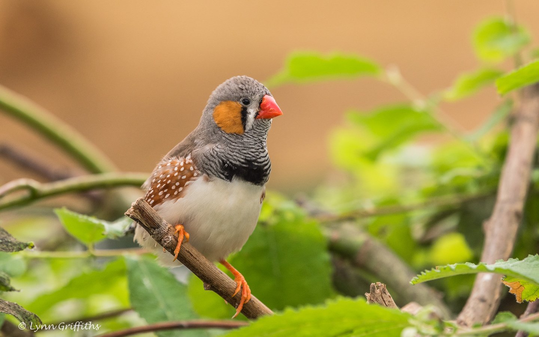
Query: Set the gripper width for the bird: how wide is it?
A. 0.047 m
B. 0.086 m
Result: A. 0.047 m
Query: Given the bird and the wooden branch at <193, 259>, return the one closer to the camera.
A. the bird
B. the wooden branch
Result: B. the wooden branch
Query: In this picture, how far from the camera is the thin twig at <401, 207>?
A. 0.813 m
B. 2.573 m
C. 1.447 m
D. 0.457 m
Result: D. 0.457 m
